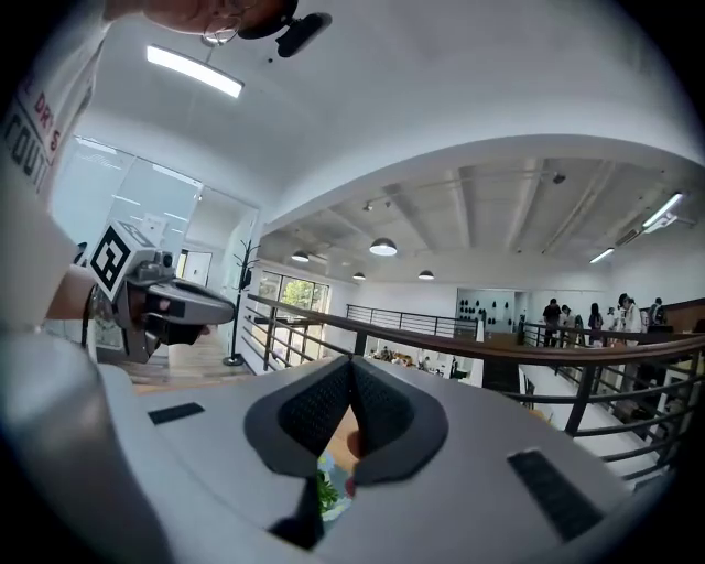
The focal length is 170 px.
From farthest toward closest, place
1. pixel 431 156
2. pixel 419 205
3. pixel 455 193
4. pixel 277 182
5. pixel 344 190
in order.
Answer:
pixel 419 205 > pixel 455 193 > pixel 277 182 > pixel 344 190 > pixel 431 156

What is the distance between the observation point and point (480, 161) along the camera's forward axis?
80.6cm

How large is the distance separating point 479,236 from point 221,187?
20.599ft

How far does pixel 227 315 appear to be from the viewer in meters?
0.17

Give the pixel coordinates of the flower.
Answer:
(326, 491)

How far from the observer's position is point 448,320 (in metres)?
5.60

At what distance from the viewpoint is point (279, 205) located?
2.32 m

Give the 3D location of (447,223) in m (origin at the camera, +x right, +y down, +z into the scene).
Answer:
(2.615, -1.574, 4.173)

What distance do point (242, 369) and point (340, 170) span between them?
8.680ft

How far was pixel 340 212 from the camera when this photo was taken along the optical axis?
4.37 meters

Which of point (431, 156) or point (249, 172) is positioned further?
point (249, 172)

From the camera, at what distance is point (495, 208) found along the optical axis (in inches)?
122.12

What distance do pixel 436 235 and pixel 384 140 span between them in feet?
14.45

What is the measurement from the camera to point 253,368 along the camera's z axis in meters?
1.78

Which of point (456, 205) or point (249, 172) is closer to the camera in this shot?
point (249, 172)

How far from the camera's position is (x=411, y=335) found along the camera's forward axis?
835 mm

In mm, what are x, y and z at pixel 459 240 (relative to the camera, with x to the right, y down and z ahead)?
(3448, -1262, 4838)

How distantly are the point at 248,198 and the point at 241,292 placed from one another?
1.43 metres
